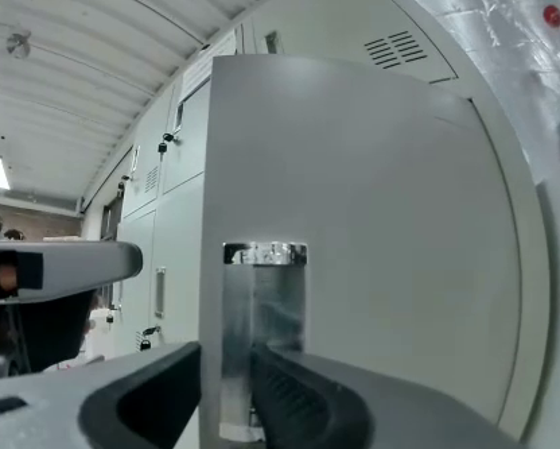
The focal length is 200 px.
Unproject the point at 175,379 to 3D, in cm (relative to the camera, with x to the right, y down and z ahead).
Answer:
(-4.3, 6.9, 6.7)

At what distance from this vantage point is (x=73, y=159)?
1.928 meters

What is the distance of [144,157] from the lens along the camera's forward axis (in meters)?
0.551

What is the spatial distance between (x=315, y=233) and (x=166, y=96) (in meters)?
0.737

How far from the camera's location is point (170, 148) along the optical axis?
0.454m

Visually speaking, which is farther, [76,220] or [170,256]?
[76,220]

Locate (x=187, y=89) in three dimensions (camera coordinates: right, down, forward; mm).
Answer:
(-231, -376, 469)

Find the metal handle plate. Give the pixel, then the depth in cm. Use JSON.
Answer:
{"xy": [265, 309], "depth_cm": 10.3}

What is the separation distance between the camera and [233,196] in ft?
0.382

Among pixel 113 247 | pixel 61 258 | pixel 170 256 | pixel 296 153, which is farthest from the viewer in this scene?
pixel 170 256

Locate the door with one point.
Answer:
(388, 228)

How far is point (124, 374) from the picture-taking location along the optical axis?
4.9 cm

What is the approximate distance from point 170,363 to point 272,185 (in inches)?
4.26

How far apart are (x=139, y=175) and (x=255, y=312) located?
65.1cm

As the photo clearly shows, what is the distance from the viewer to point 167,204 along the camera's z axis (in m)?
0.406

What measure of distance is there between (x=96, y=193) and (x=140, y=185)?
11.308ft

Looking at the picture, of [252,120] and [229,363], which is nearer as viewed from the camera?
[229,363]

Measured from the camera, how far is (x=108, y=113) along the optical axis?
1.532m

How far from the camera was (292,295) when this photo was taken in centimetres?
10.7
